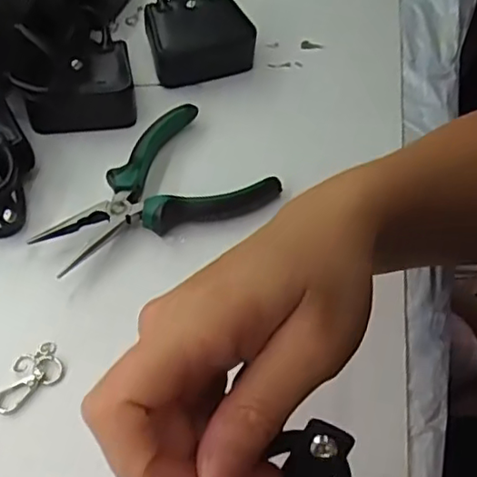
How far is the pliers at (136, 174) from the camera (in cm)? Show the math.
Edge pixels: (41, 242), (186, 104)
True size across the view ≈ 12.7 cm
Size in pixels = √((186 - 41)² + (242 - 104)²) = 200 px
Focal length ≈ 600 px
Distance from the camera = focal length · true size / size in pixels = 600 · 12.7 / 200 = 38.1 cm
